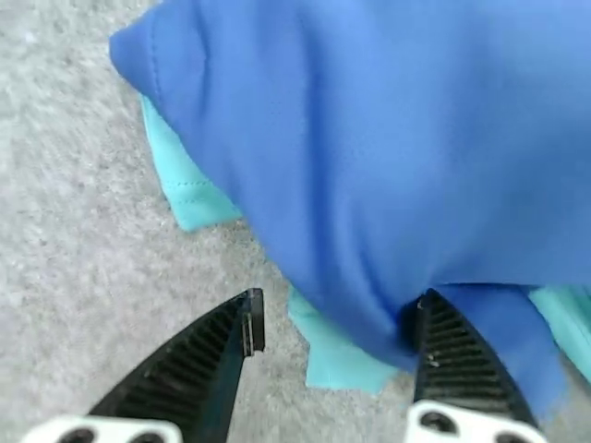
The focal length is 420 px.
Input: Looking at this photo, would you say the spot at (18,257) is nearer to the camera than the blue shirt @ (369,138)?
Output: Nope
